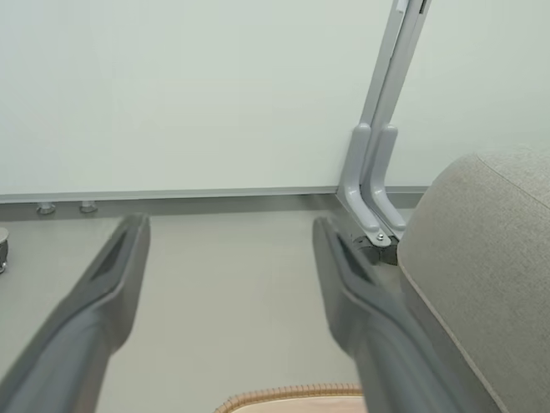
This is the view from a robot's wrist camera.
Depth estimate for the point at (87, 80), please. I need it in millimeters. 678mm.
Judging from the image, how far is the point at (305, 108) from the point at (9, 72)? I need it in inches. 21.7in.
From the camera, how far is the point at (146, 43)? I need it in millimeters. 678mm.
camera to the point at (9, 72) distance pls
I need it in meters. 0.627m.
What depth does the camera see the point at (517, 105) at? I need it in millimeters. 1000mm.
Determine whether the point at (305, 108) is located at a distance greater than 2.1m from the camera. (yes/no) No.
